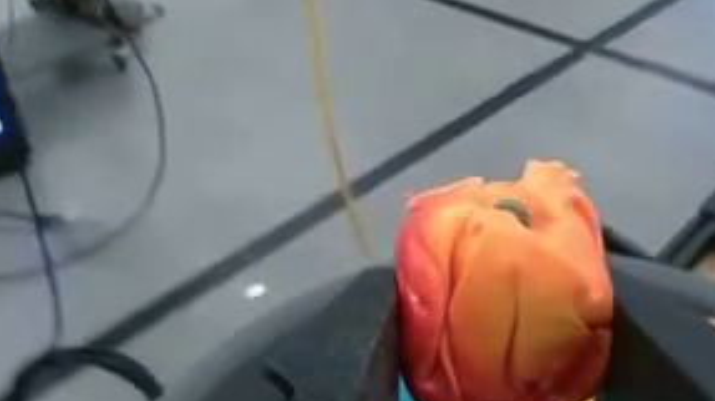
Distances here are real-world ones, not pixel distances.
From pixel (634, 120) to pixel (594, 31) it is 64 cm.
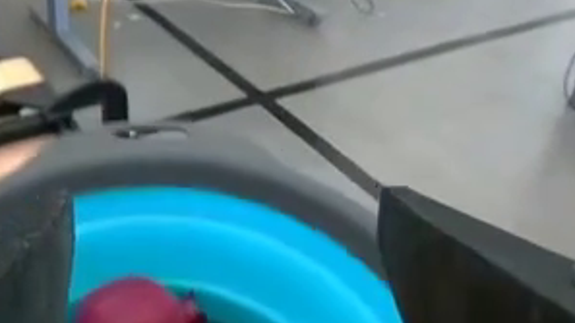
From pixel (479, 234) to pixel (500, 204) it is 211 cm.
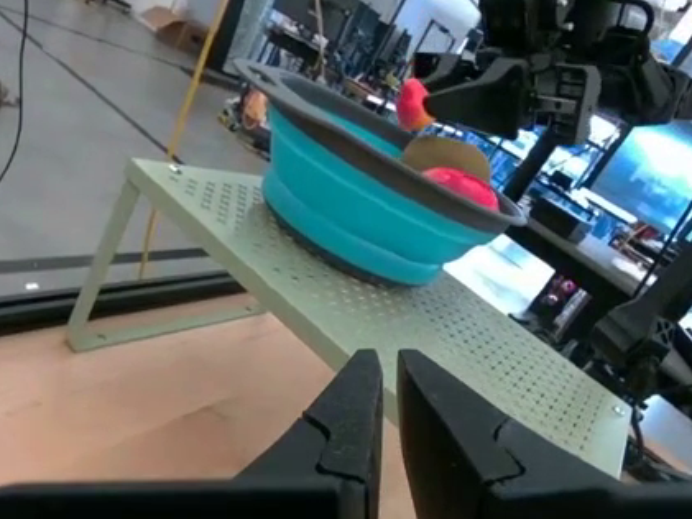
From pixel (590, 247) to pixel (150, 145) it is 288 cm.
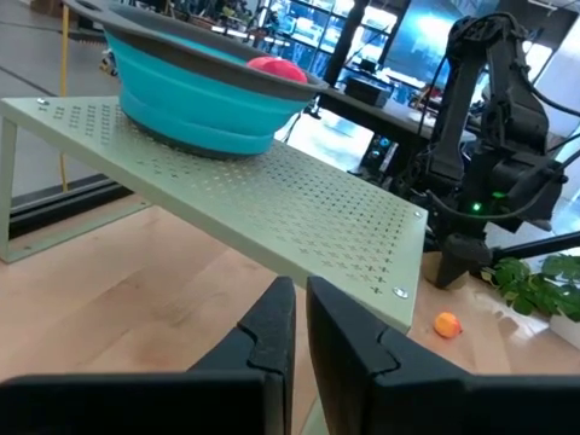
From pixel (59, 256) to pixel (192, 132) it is 20 cm.
